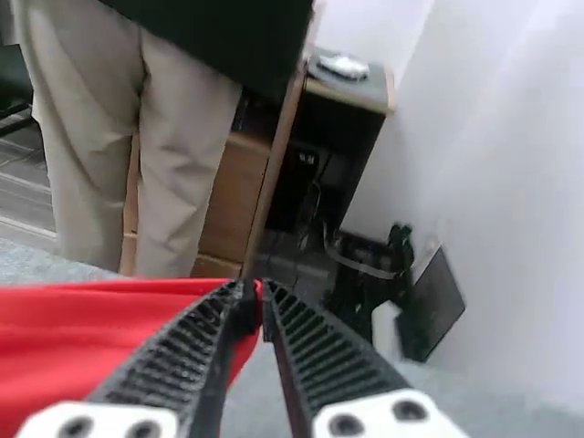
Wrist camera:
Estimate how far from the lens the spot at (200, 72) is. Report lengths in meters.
0.653
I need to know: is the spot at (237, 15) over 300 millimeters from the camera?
Yes.
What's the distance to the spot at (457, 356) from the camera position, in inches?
36.4
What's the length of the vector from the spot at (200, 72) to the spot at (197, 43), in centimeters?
5.3
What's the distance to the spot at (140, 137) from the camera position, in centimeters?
76.8
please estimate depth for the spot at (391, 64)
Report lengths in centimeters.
127.0
